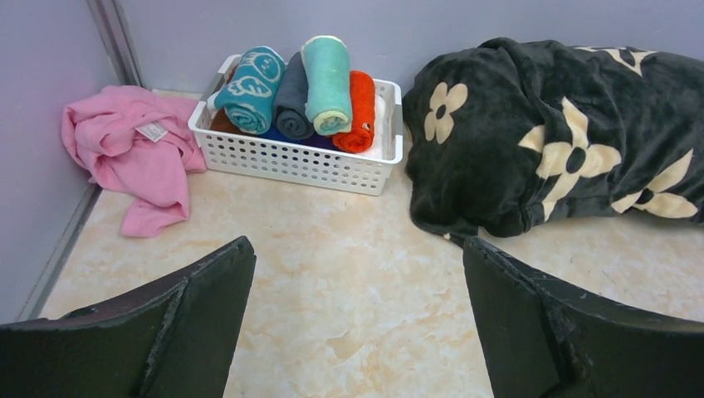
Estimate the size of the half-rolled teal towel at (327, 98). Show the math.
Physical size: about 14.4 cm
Opposite edges: (323, 35), (330, 135)
Apparent size = sqrt((330 - 323)^2 + (135 - 35)^2) = 100 px
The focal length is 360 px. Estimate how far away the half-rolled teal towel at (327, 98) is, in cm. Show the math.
Distance = focal length * physical size / apparent size = 360 * 14.4 / 100 = 51.8 cm
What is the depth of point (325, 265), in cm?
46.5
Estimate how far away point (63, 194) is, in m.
0.465
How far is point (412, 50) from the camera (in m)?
0.647
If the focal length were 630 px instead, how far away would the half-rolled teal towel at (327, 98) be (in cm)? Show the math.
Distance = focal length * physical size / apparent size = 630 * 14.4 / 100 = 90.7 cm
